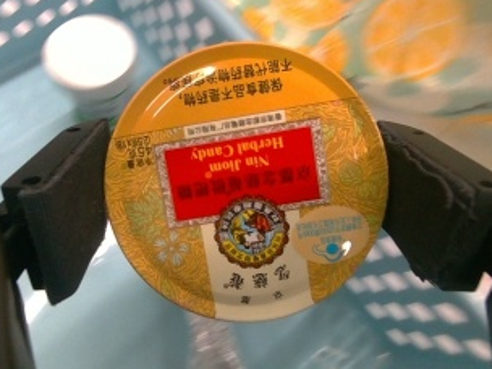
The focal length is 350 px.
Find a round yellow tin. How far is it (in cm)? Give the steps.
Position in the image: (246, 170)
Opposite edges: (106, 181), (387, 181)
Span in pixels = 387 - 106 = 281 px
Real span ≈ 6.4 cm
Depth = focal length * real span / span in pixels = 350 * 6.4 / 281 = 8.0 cm
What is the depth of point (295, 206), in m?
0.078
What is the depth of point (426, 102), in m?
0.186
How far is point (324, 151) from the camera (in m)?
0.077
